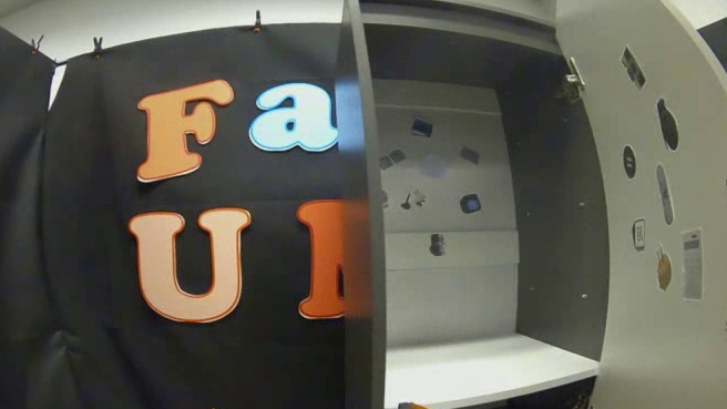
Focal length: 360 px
Q: How far is the point at [334, 187] from me, looking through this camera?
[A] 18.2 in
[B] 33.4 in
[C] 61.5 in
A: B
Q: The point at [51, 284] and the point at [318, 20]: which of them is farther from the lens?
[A] the point at [318, 20]
[B] the point at [51, 284]
A: A
Q: How far is the point at [171, 124] from where the picture was taken?
[A] 20.4 in
[B] 32.6 in
A: B
Q: Is the point at [511, 133] or is the point at [368, 39] the farther one from the camera?
[A] the point at [368, 39]
[B] the point at [511, 133]
A: B
